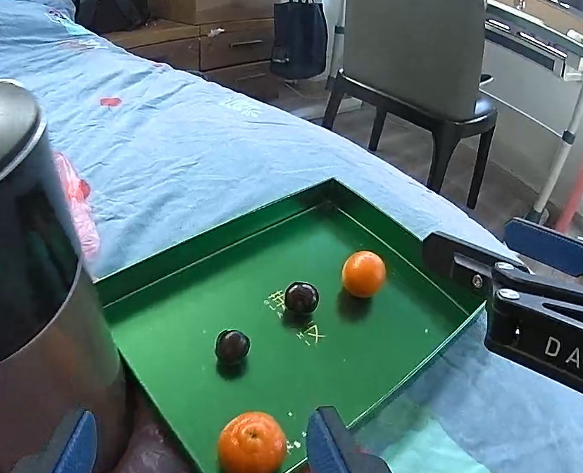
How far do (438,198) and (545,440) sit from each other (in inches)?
13.70

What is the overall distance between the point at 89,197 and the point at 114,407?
30.2 cm

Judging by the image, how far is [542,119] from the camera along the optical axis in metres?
1.362

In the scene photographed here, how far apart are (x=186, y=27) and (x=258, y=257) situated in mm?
1478

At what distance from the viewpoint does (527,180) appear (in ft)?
5.157

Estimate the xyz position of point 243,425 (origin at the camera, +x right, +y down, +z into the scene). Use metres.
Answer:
(-0.027, 0.118, 0.251)

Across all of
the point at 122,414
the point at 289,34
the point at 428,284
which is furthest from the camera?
the point at 289,34

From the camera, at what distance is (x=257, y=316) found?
365 millimetres

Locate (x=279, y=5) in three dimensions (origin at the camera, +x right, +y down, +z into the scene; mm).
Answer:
(-3, -926, 1559)

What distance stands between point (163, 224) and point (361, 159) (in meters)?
0.304

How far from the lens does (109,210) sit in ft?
1.459

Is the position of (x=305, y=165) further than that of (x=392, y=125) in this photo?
No

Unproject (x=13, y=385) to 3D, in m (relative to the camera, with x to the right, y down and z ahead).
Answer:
(-0.118, 0.062, 0.149)

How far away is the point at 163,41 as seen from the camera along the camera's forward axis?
1.512 meters

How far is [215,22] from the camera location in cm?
162.2

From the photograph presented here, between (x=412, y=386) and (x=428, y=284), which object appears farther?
(x=428, y=284)

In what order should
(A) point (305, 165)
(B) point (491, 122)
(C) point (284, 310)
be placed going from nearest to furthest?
1. (C) point (284, 310)
2. (A) point (305, 165)
3. (B) point (491, 122)

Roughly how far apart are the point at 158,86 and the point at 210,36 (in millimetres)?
1000

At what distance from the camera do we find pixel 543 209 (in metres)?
1.446

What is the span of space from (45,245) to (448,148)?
3.727ft

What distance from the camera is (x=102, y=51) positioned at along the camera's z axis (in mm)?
999

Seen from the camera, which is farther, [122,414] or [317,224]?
[317,224]

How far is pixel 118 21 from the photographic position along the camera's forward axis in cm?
144.6
